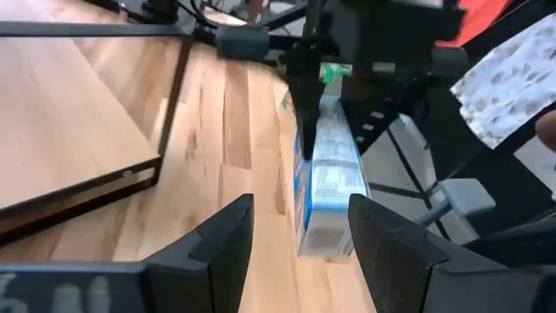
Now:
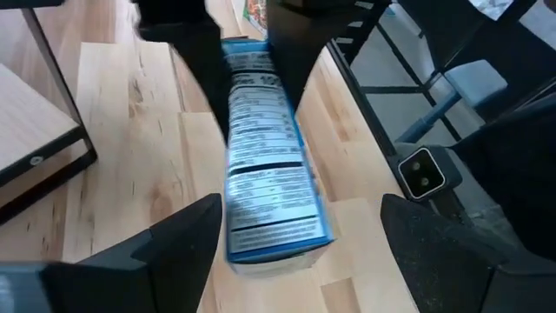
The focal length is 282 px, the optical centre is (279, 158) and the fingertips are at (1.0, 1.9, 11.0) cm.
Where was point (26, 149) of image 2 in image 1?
[119, 166]
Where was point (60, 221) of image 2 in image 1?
[121, 221]
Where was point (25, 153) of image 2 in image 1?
[120, 167]
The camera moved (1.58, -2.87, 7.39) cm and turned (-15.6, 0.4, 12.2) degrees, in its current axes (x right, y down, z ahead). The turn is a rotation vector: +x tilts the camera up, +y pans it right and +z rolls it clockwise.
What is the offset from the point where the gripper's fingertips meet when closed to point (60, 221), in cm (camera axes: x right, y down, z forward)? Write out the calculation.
Match in image 1: (121, 221)
Lens distortion: small
With the camera's turn undone = (121, 221) rotated by (15.6, -0.4, -12.2) degrees = (133, 175)
Shift in x = 133 - 60 = 73 px
Pixels from centre = 133 - 279 = -146 px
Depth = (focal length * move right - pixels from centre * move ahead) / shift = (282 * 1.58 - (-146) * 7.39) / 73 = (445.56 - (-1078.94)) / 73 = 1524.5 / 73 = 20.9 cm
Right of the camera ~ -16.5 cm
Down from the camera ~ 4.7 cm
From the fingertips = (right, down, depth) - fingertips = (-16.5, 4.7, 20.9) - (1.0, 1.9, 11.0) = (-17.5, 2.8, 9.9) cm
Between the fingers? no
